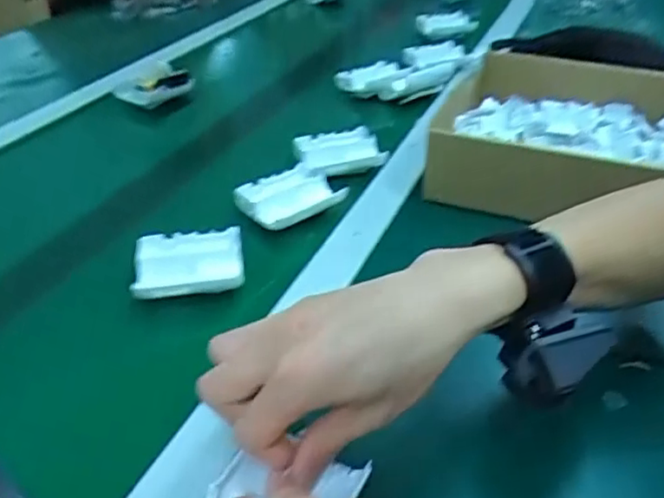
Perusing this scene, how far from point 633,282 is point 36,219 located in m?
0.87

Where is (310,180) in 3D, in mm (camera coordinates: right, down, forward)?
(-20, -64, 590)

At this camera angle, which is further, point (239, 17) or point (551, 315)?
point (239, 17)

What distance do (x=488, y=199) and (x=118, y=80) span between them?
0.46m

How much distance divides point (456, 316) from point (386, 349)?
3.9 cm

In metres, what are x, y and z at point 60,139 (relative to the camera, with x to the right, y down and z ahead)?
(-0.359, -0.145, 0.839)

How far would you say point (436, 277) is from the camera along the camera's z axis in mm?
323

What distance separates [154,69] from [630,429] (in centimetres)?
67.9

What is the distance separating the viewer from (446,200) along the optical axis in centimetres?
56.9

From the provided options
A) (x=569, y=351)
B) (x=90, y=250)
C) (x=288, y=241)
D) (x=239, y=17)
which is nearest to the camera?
(x=569, y=351)

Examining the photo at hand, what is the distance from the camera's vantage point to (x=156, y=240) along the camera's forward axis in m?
0.51

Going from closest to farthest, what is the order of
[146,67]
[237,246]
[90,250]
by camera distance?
[237,246] < [90,250] < [146,67]

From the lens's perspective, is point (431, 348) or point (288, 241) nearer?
point (431, 348)

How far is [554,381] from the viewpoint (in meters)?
0.32

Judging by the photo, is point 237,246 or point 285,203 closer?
point 237,246

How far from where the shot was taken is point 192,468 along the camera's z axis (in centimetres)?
35.4

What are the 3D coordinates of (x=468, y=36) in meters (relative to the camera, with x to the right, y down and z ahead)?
(0.205, -0.318, 0.952)

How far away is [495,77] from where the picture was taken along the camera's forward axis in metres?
0.71

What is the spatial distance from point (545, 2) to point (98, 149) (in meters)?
0.83

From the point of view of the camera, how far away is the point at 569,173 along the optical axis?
0.53 metres

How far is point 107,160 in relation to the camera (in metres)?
0.86

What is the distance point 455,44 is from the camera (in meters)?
0.89
